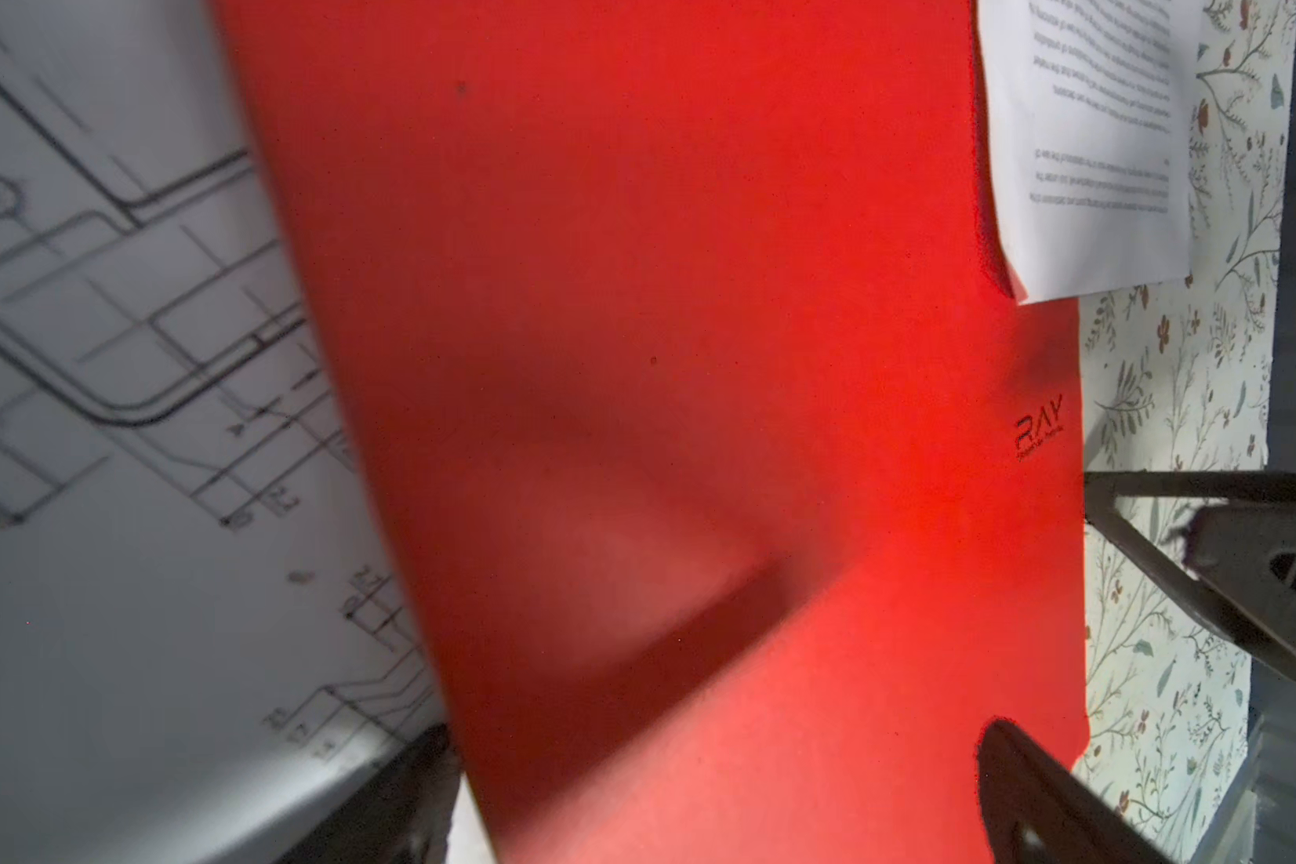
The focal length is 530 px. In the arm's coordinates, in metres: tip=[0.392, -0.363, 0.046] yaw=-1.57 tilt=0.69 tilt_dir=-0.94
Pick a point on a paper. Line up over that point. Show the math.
Paper: at (1090, 46)
Going straight down, the gripper lands at: (674, 718)
Offset right in the picture ≈ 0.158 m
Offset up in the picture ≈ 0.170 m
Picture right, in the arm's axes = (cos(yaw), sin(yaw)) = (cos(-1.57), sin(-1.57)) = (0.001, -1.000)
Picture up, in the arm's axes = (-sin(yaw), cos(yaw)) = (1.000, 0.001)
Move = offset right · picture right + offset up · picture up = 0.158 · (0.001, -1.000) + 0.170 · (1.000, 0.001) = (0.170, -0.158) m
Target = tip + move = (0.392, -0.363) + (0.170, -0.158) = (0.562, -0.521) m
Length of the move = √(0.170² + (-0.158)²) = 0.232 m
Lined up to begin with (within 0.02 m)? 0.232 ≥ 0.02, so no
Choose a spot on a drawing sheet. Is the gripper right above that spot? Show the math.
Drawing sheet: at (196, 670)
Going straight down, the gripper lands at: (674, 718)
Offset right in the picture ≈ -0.070 m
Offset up in the picture ≈ 0.023 m
Picture right, in the arm's axes = (cos(yaw), sin(yaw)) = (cos(-1.57), sin(-1.57)) = (0.001, -1.000)
Picture up, in the arm's axes = (-sin(yaw), cos(yaw)) = (1.000, 0.001)
Move = offset right · picture right + offset up · picture up = -0.070 · (0.001, -1.000) + 0.023 · (1.000, 0.001) = (0.023, 0.070) m
Target = tip + move = (0.392, -0.363) + (0.023, 0.070) = (0.415, -0.293) m
Length of the move = √(0.023² + 0.070²) = 0.074 m
Lined up (within 0.02 m)? 0.074 ≥ 0.02, so no
